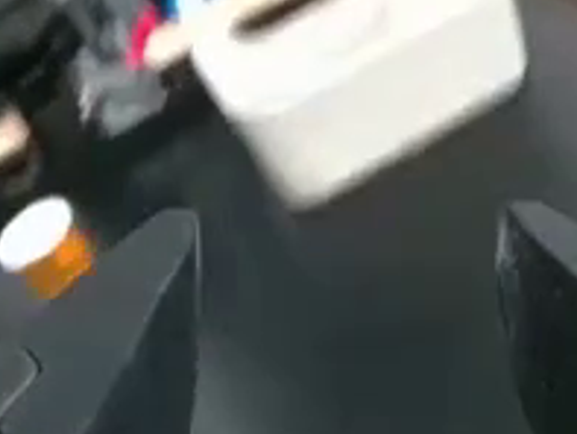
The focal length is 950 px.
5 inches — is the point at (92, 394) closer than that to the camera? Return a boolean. true
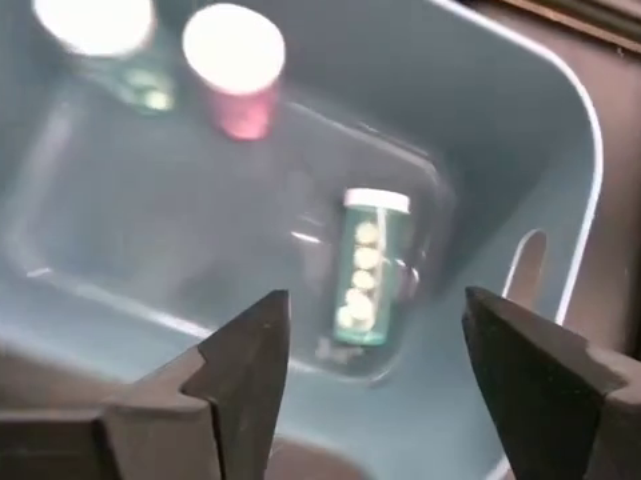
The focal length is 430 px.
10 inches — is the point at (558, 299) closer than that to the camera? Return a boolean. true
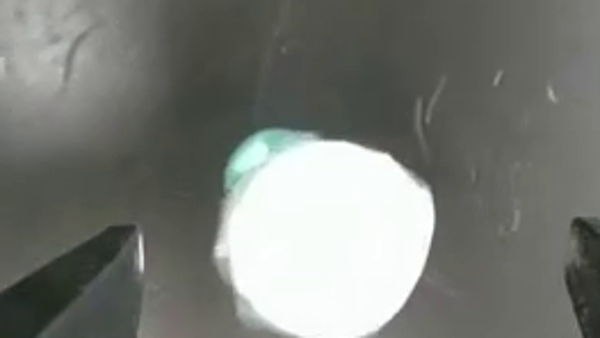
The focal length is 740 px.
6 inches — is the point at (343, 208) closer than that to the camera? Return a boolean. true
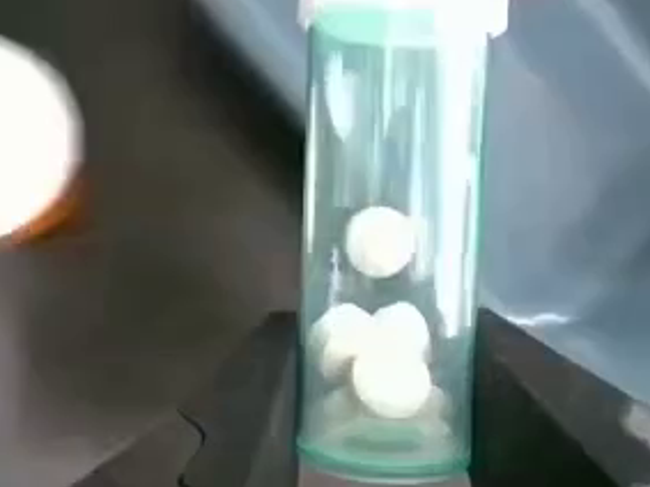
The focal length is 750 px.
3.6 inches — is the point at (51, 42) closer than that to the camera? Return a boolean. false
